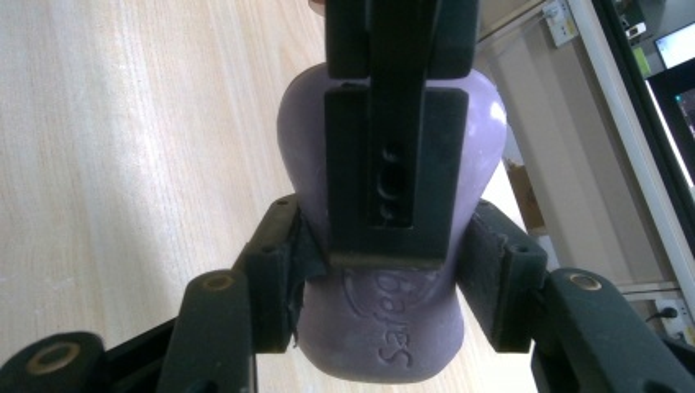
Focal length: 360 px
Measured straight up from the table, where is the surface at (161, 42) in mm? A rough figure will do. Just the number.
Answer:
0
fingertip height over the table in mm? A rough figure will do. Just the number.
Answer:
110
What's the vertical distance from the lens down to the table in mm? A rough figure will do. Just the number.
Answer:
180
